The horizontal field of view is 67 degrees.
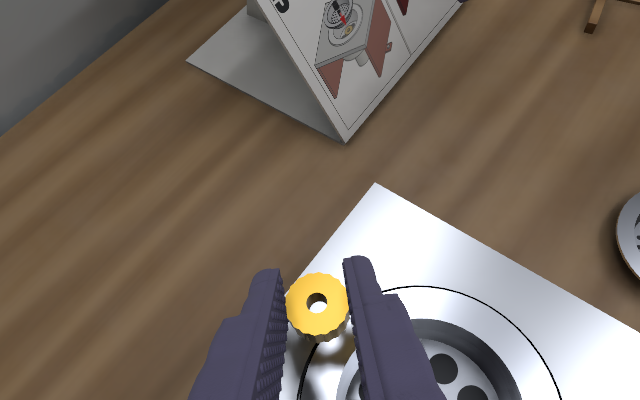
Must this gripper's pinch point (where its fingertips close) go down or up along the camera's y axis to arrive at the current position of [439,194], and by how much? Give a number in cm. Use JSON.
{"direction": "up", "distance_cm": 4.2}

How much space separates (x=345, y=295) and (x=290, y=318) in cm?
2.4

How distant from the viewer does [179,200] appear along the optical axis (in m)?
0.397

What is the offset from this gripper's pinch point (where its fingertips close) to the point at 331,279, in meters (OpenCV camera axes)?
(0.007, -0.004, -0.001)

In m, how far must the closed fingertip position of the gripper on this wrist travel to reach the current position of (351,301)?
0.049

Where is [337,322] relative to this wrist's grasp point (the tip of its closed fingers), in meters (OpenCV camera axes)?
(0.009, 0.012, -0.010)

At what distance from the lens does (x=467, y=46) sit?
1.482 ft

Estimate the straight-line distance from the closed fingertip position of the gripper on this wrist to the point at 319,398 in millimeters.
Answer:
52

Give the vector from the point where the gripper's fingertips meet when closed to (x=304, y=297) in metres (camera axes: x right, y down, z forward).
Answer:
(-0.005, 0.003, -0.004)

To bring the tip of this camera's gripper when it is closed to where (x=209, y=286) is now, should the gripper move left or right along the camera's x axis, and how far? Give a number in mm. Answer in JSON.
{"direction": "left", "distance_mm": 80}

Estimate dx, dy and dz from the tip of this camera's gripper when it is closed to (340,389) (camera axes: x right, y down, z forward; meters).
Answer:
(0.012, 0.051, 0.021)

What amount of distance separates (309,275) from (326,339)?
1.07 inches

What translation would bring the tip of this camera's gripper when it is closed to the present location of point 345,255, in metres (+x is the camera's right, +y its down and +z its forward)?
(0.015, -0.009, 0.046)

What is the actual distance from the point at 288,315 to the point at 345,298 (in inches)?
0.96

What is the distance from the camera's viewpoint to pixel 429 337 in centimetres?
25.0

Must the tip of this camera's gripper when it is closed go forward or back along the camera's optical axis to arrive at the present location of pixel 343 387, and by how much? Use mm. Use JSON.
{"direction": "forward", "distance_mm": 27}

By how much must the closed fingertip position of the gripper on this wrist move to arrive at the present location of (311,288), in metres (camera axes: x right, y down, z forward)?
(-0.002, -0.001, -0.002)

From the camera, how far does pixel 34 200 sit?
1.352ft

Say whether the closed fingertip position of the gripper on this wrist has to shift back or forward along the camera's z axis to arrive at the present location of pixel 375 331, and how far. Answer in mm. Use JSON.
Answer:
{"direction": "back", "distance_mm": 72}

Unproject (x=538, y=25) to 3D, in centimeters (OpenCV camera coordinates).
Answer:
(20.7, -16.5, 45.6)
